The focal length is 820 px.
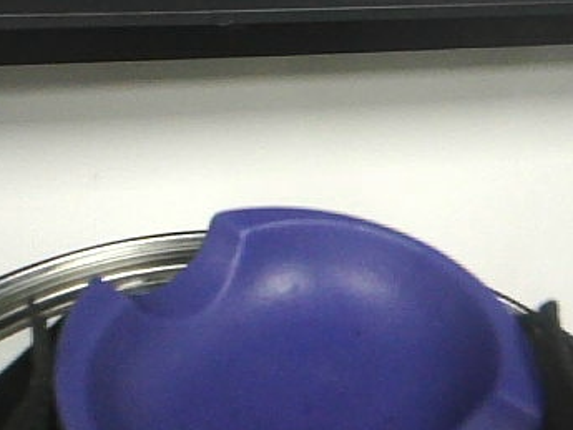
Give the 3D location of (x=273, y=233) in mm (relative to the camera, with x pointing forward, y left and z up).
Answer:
(126, 2, -3)

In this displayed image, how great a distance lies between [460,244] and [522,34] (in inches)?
6.01

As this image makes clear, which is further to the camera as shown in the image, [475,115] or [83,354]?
[475,115]

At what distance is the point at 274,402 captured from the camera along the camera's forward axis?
0.110m

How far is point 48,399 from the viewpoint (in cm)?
9.0

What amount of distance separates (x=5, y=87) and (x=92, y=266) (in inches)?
10.17

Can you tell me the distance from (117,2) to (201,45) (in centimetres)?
4.1

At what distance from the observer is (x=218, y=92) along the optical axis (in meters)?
0.434

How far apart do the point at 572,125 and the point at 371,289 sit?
0.408 metres

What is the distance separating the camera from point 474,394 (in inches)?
4.22

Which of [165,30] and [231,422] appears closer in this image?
[231,422]

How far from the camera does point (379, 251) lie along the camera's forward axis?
0.411 feet

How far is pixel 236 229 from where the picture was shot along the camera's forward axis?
12.5 cm

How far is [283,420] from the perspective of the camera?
4.27 inches

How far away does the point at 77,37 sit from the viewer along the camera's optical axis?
1.113 feet

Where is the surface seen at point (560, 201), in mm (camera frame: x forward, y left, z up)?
(508, -171, 8)

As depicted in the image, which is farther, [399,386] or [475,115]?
[475,115]

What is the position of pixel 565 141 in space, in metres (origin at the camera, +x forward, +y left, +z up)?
(0.495, -0.170, 0.045)

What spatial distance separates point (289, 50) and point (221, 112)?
80mm

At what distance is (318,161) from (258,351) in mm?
351

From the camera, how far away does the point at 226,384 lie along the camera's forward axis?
4.35 inches

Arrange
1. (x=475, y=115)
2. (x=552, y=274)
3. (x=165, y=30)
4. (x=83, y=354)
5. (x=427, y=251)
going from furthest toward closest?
1. (x=552, y=274)
2. (x=475, y=115)
3. (x=165, y=30)
4. (x=427, y=251)
5. (x=83, y=354)

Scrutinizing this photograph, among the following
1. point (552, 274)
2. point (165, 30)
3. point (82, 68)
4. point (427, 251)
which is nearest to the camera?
point (427, 251)
